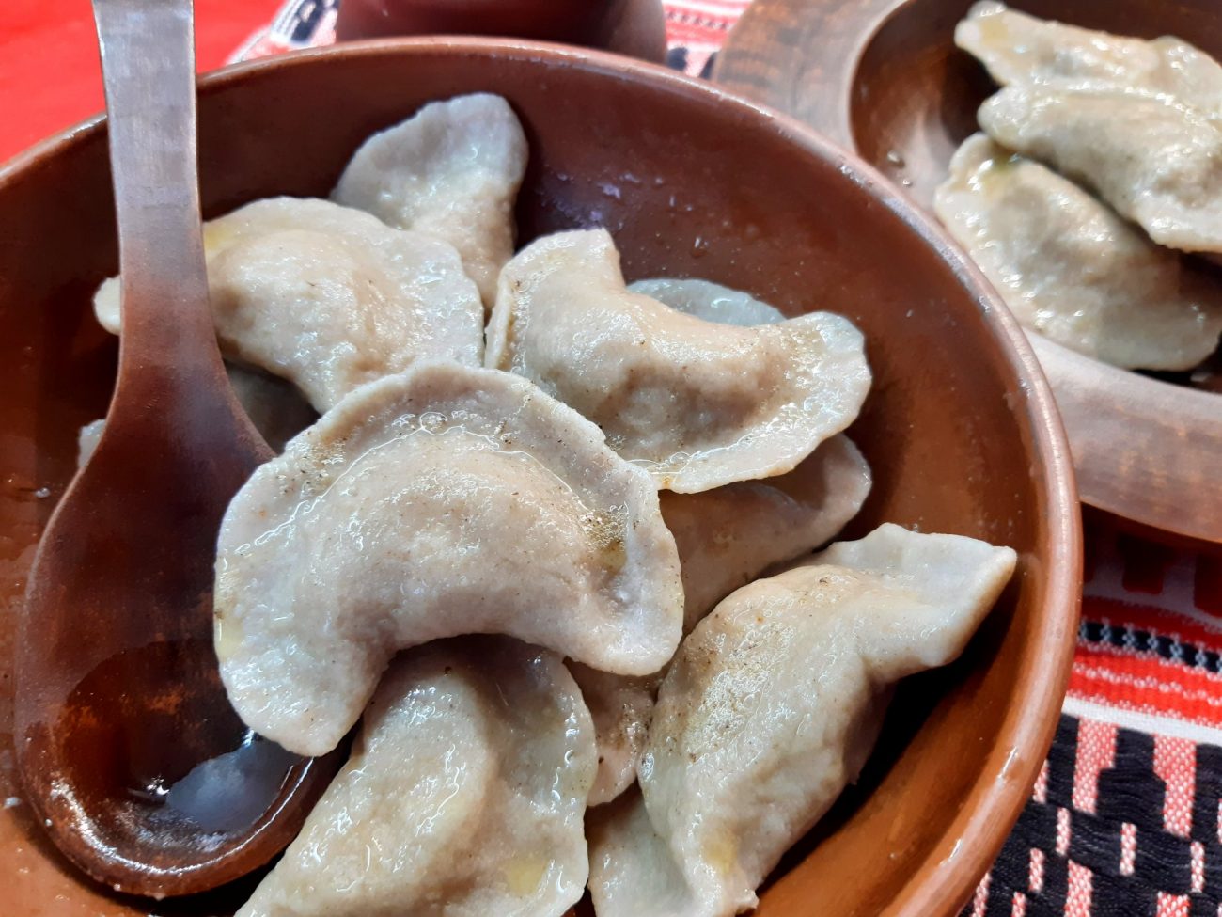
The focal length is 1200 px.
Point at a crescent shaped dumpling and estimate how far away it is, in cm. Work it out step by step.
Location: (435, 546)
Edges: (215, 602), (655, 496)
Apparent span = √((655 − 215)² + (602 − 496)²) = 453 px
Actual span ≈ 7.6 cm
Depth = focal length × actual span ÷ apparent span = 1200 × 7.6 ÷ 453 = 20.1 cm
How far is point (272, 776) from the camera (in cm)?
20.8
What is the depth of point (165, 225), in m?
0.23
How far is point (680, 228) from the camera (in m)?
0.26
